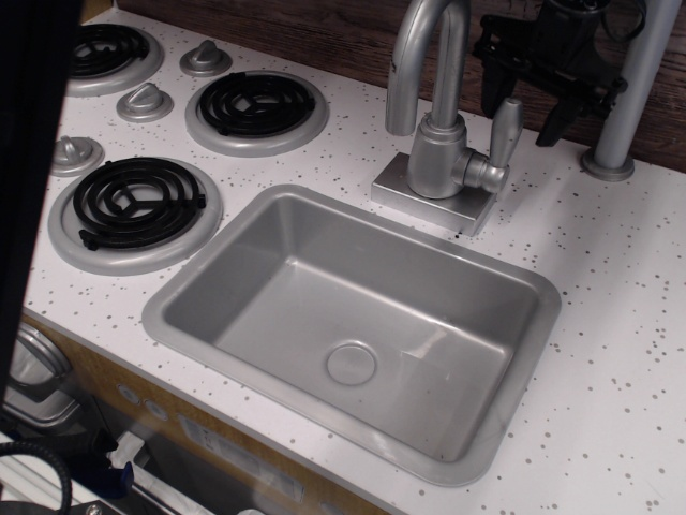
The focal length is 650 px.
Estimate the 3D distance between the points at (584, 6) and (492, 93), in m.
0.097
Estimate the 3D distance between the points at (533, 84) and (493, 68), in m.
0.029
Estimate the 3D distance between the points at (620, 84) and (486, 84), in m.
0.088
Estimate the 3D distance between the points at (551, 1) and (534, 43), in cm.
3.7
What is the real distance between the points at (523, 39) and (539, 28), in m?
0.025
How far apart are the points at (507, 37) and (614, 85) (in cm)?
7.4
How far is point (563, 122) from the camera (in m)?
0.436
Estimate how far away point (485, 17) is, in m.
0.433
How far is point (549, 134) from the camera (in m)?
0.452
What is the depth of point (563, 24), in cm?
38.7
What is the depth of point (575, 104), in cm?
41.9
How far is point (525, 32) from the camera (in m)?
0.427
